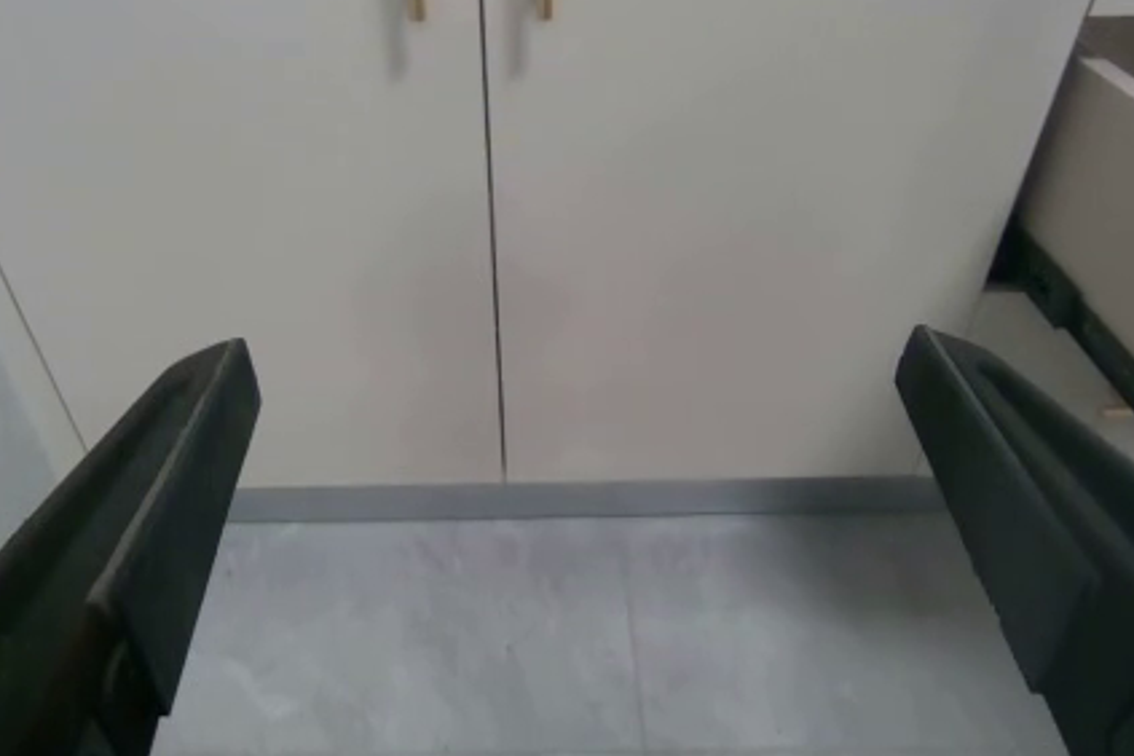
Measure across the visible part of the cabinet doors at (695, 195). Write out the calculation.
Actual size ≈ 41.4 cm
Edges: (494, 195), (1012, 195)
Apparent size = 1012 - 494 = 518 px
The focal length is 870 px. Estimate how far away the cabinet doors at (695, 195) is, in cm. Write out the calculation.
Depth = focal length * actual size / apparent size = 870 * 41.4 / 518 = 69.5 cm
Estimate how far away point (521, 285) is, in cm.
74.1
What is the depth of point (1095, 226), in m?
0.616
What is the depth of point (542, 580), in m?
0.958
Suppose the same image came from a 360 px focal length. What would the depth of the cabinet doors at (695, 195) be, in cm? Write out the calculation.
Depth = focal length * actual size / apparent size = 360 * 41.4 / 518 = 28.8 cm
